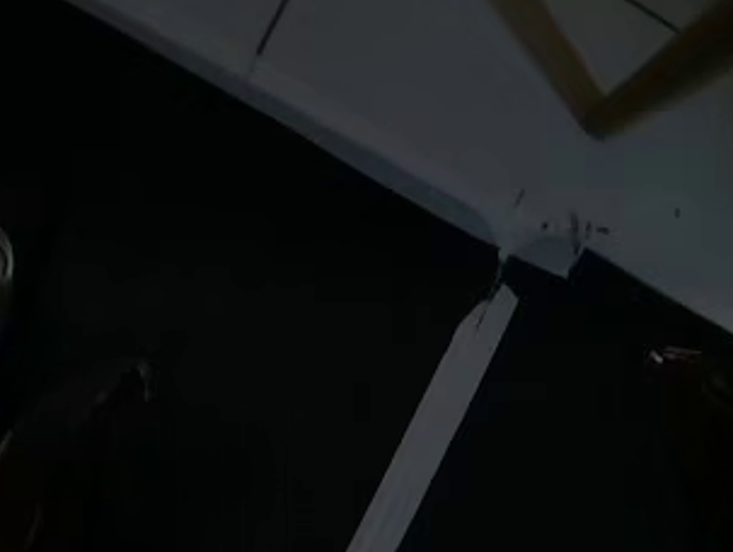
* **pixel (480, 190) z distance from camera:** 26 inches.
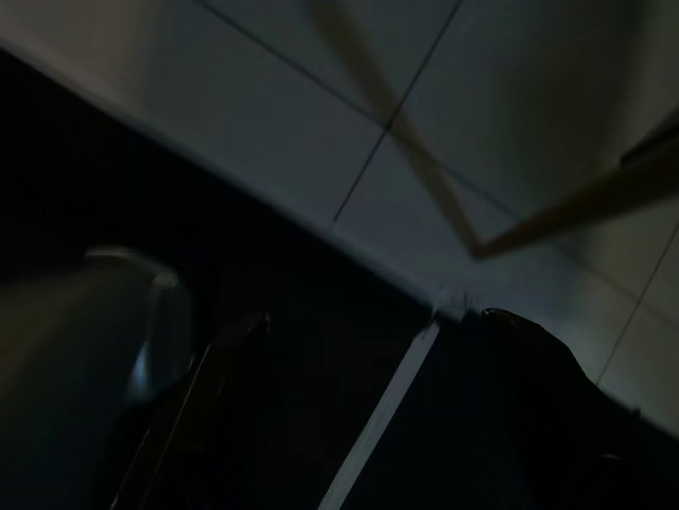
* **pixel (428, 309) z distance from camera:** 26 inches.
